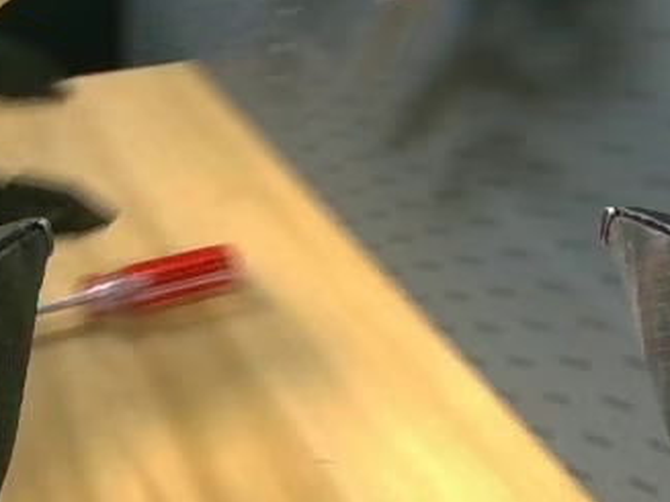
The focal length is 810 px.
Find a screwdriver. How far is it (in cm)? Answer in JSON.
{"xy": [193, 275], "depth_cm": 43.8}
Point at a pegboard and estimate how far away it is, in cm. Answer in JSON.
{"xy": [625, 70], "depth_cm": 28.9}
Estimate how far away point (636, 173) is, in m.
0.294
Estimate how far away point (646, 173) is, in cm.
29.1
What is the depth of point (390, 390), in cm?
39.5
